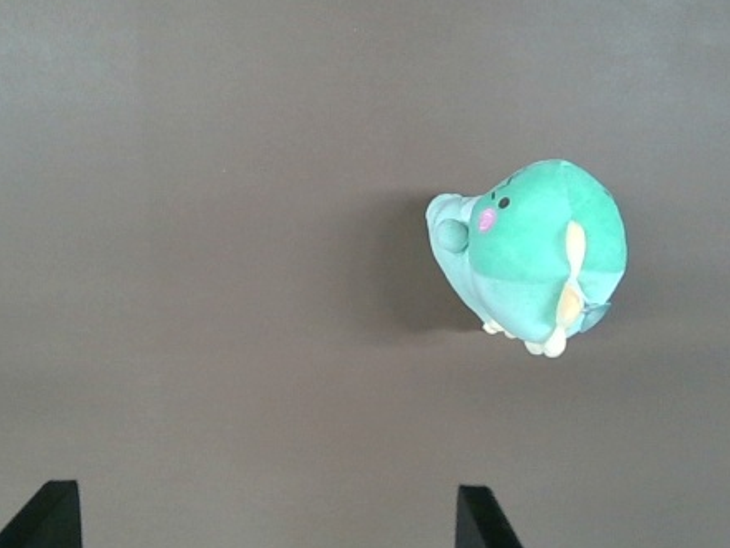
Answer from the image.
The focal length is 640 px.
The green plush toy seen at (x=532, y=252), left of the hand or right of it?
right
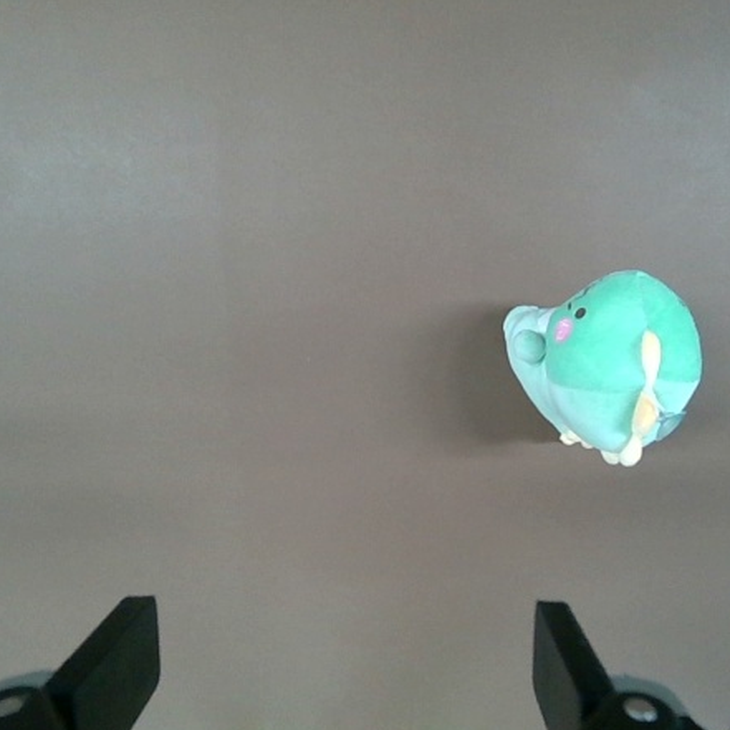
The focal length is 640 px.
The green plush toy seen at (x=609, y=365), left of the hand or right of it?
right
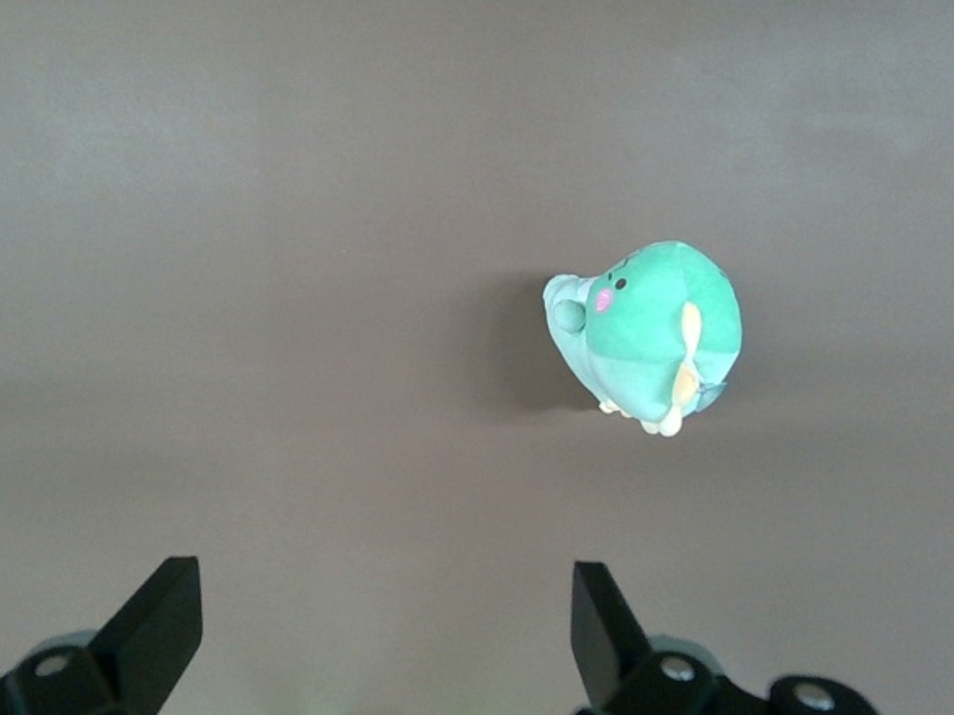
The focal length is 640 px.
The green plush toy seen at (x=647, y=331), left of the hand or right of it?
right
